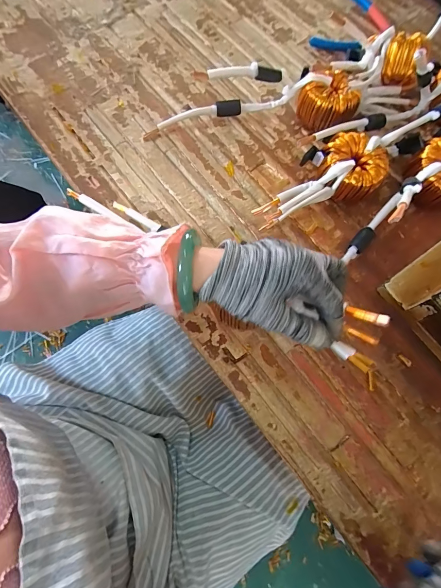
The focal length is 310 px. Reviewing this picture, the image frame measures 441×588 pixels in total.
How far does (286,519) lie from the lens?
36.0 centimetres

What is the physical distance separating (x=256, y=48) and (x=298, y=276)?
42.2 cm

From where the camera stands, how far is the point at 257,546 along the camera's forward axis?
0.374 meters

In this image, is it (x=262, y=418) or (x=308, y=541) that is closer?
(x=262, y=418)

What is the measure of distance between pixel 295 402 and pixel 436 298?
157mm

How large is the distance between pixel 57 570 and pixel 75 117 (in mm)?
466

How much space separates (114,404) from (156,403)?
5.5cm

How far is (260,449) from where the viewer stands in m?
0.379

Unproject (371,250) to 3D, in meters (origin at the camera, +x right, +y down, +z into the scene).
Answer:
(0.170, -0.049, 0.353)

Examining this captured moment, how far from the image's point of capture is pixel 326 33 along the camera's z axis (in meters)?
0.472

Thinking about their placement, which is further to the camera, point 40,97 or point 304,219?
point 40,97

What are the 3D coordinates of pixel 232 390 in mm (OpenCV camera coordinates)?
(12, 94, 306)

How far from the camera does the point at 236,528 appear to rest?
35.7 cm

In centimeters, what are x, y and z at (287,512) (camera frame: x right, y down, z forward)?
(7.7, 25.3, 36.3)

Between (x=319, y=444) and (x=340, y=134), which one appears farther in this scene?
(x=340, y=134)

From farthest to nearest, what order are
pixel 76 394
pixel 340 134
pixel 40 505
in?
pixel 76 394 > pixel 340 134 > pixel 40 505

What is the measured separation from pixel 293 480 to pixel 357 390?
0.151m

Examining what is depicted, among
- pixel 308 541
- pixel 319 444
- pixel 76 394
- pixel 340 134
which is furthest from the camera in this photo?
pixel 308 541

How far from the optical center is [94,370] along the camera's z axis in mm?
415

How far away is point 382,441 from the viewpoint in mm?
294

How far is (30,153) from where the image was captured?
1.338 m

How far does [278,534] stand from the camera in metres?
0.382

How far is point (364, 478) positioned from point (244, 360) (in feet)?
0.487
